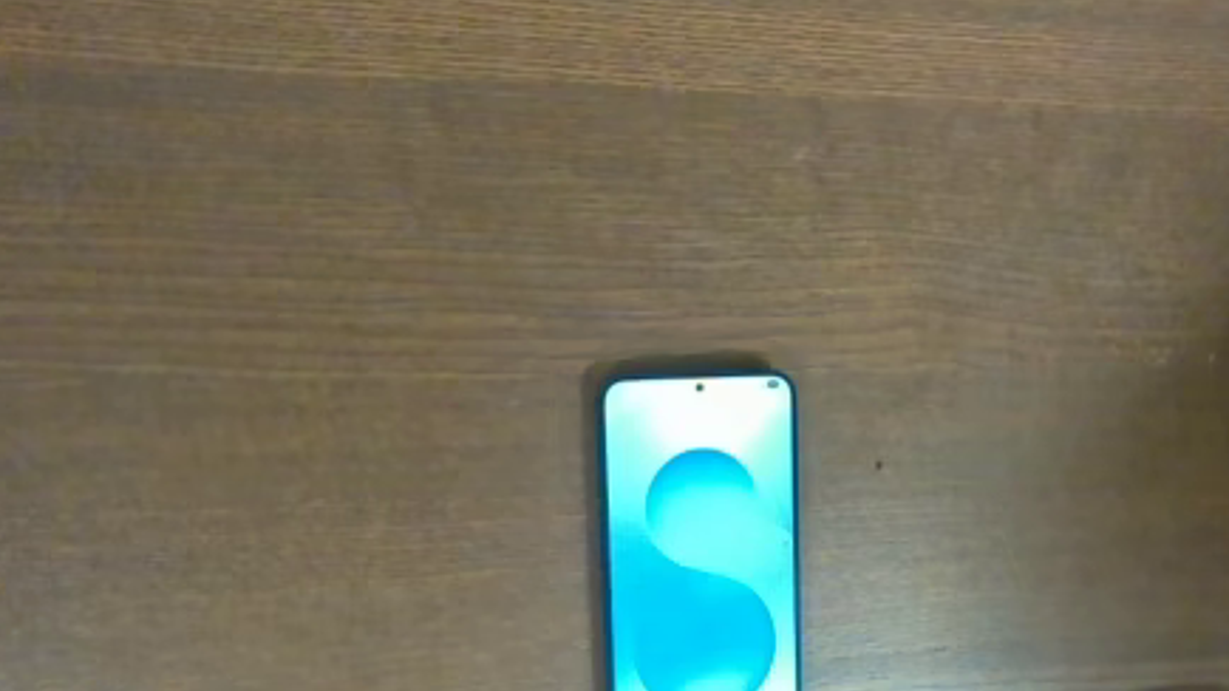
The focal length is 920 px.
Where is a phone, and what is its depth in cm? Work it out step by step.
Location: (700, 431)
Edge pixels: (608, 584), (798, 578)
Apparent span = sqrt((798 - 608)^2 + (584 - 578)^2) = 190 px
True span: about 7.4 cm
Distance from the camera = focal length * true span / apparent span = 920 * 7.4 / 190 = 35.8 cm
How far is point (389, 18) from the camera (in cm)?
31.7
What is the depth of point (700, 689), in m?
0.350
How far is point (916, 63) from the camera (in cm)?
36.0
